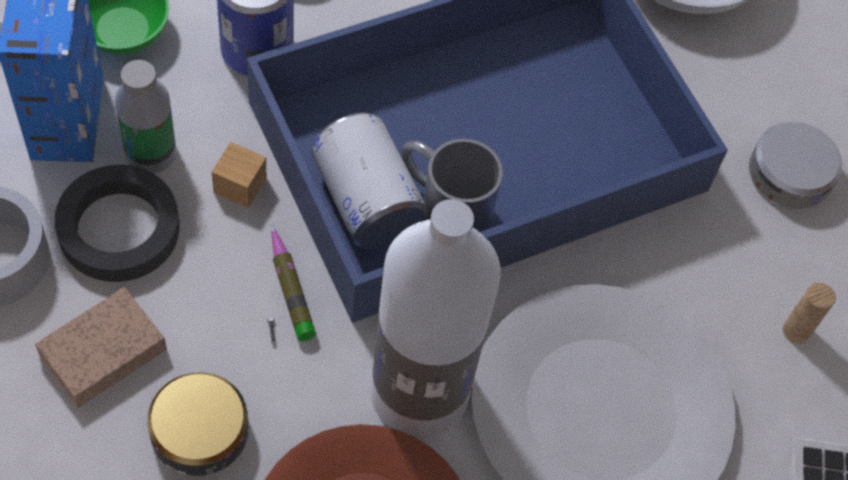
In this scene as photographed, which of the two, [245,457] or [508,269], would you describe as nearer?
[245,457]

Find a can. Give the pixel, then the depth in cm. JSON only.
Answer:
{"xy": [795, 165], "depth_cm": 140.1}

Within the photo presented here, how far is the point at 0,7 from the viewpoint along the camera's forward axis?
4.797 feet

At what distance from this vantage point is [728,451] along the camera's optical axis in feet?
4.17

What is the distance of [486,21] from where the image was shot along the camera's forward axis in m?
1.47

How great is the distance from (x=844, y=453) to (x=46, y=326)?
0.72 metres

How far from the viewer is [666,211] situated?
1405 mm

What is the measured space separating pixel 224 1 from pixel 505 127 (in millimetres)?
301

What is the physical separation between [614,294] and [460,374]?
0.759ft

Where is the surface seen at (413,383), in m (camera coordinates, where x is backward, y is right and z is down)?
(-1.173, -0.009, 0.116)

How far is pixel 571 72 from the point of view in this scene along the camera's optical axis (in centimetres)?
147.4

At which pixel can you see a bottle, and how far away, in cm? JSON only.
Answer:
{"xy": [145, 118], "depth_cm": 130.2}

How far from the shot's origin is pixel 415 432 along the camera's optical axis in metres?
1.26

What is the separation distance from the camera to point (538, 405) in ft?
4.24

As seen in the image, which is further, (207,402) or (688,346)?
(688,346)

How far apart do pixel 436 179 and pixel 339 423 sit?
25.1cm

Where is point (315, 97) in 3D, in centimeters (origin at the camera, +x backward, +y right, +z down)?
(-143.5, -10.8, -14.1)

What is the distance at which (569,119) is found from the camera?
1.45m
